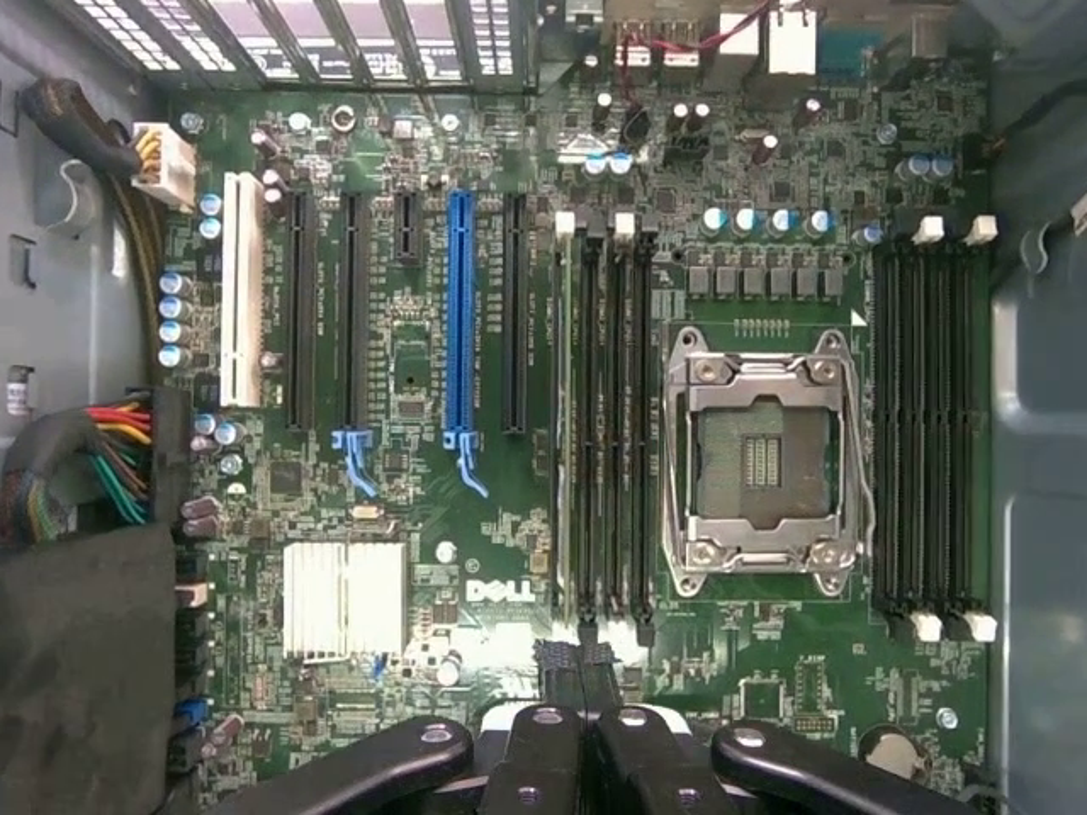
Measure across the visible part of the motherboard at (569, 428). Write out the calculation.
Real size ≈ 30.4 cm
Endpoints: (193, 433), (985, 424)
Size in the image = √((985 - 193)² + (433 - 424)²) = 792 px
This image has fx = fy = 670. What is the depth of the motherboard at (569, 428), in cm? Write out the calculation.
Depth = focal length × real size / size in the image = 670 × 30.4 / 792 = 25.7 cm
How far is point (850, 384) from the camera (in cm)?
25.5
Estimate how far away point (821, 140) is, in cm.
26.1
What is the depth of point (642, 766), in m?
0.085
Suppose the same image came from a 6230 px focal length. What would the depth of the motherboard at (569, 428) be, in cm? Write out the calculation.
Depth = focal length × real size / size in the image = 6230 × 30.4 / 792 = 239.1 cm
